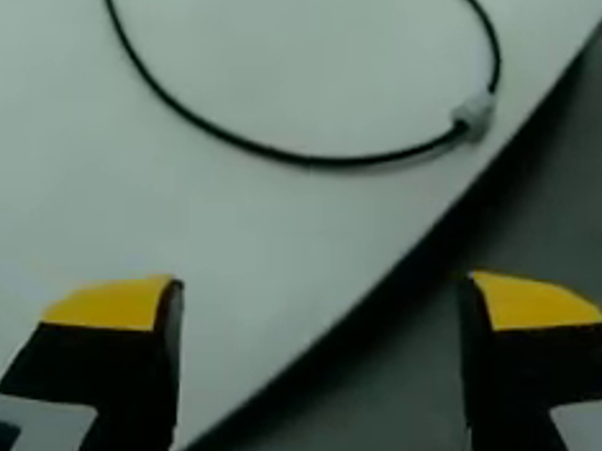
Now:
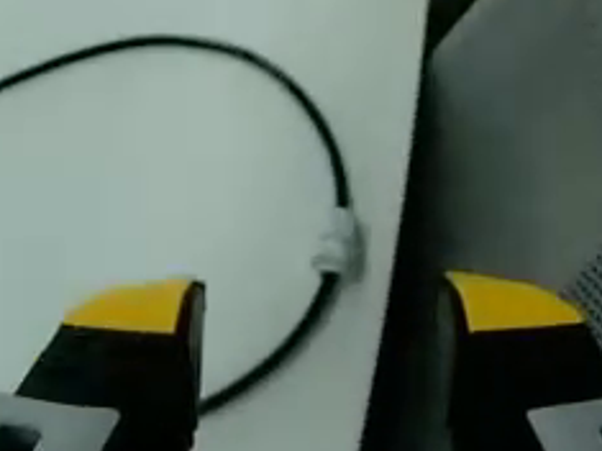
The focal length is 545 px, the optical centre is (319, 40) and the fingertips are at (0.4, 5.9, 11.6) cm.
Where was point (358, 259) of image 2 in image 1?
[484, 128]
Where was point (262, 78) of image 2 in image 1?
[466, 7]
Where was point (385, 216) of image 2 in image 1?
[515, 114]
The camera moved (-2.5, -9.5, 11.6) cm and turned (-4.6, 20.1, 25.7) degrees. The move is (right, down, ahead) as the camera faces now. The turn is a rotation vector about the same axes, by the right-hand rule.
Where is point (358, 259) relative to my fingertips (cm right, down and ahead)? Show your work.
Match in image 1: (484, 128)
Lens distortion: large, but it mostly cancels out here
Without the rotation = (484, 128) rotated by (4.6, -20.1, -25.7) degrees = (305, 47)
Disparity in y = 47 − 259 = -212 px
Pixels from centre = 47 − 40 = 7 px
Depth = (focal length × move down − pixels from centre × move ahead) / disparity = (545 × (-9.5) − 7 × 11.6) / (-212) = (-5177.5 − 81.2) / (-212) = -5258.7 / (-212) = 24.8 cm
Right of the camera ≈ 1.9 cm
Down from the camera ≈ 10.6 cm
Offset = (right, down, depth) − fingertips = (1.9, 10.6, 24.8) − (0.4, 5.9, 11.6) = (1.5, 4.7, 13.2) cm
Between the fingers? no
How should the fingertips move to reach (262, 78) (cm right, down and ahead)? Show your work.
Match in image 1: (466, 7)
Lens distortion: small
Without the rotation = (466, 7) rotated by (4.6, -20.1, -25.7) degrees = (240, -53)
Disparity in y = -53 − 78 = -131 px
Pixels from centre = -53 − 40 = -93 px
Depth = (focal length × move down − pixels from centre × move ahead) / disparity = (545 × (-9.5) − (-93) × 11.6) / (-131) = (-5177.5 − (-1078.8)) / (-131) = -4098.7 / (-131) = 31.3 cm
Right of the camera = (x − centre x) × depth / focal length = (262 − 319) × 31.3 / 545 = -3.3 cm
Down from the camera = (y − centre y) × depth / focal length = (78 − 40) × 31.3 / 545 = 2.2 cm
Offset = (right, down, depth) − fingertips = (-3.3, 2.2, 31.3) − (0.4, 5.9, 11.6) = (-3.7, -3.7, 19.7) cm
Between the fingers? no
